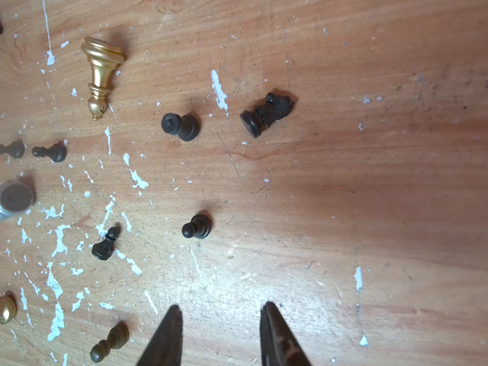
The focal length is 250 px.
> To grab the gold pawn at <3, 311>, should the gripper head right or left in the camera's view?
left
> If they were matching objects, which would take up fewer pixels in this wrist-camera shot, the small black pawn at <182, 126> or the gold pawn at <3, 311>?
the gold pawn
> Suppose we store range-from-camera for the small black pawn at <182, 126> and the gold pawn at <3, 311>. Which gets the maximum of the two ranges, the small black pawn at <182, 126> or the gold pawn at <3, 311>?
the gold pawn
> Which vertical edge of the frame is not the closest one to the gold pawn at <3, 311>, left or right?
right
